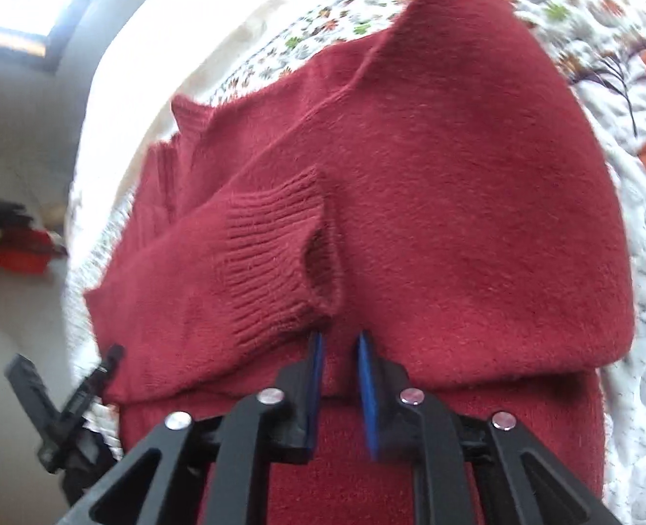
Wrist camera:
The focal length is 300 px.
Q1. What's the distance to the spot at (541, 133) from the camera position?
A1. 76 millimetres

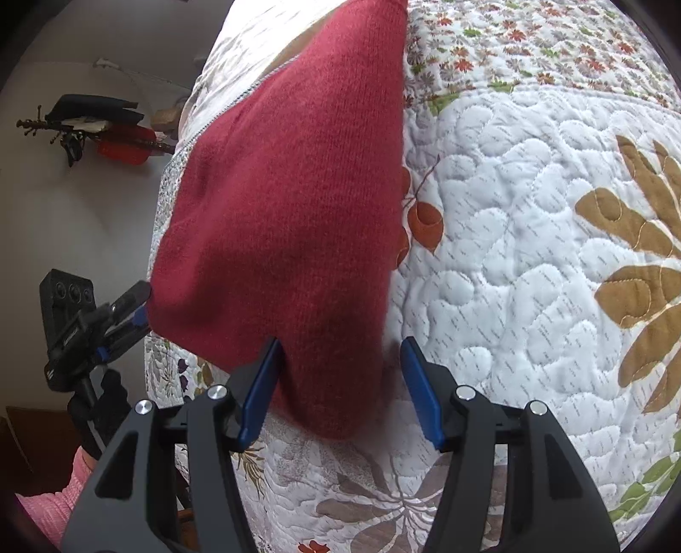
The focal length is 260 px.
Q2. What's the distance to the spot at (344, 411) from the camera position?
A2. 112 millimetres

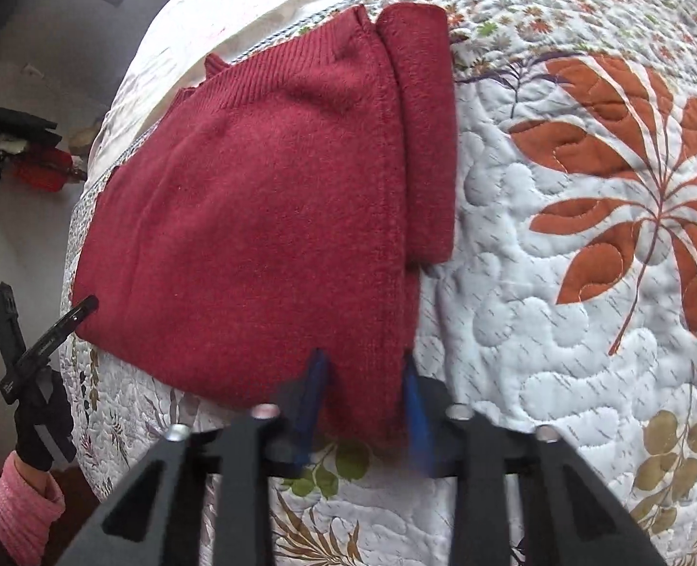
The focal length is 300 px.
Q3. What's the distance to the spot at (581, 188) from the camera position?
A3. 92 millimetres

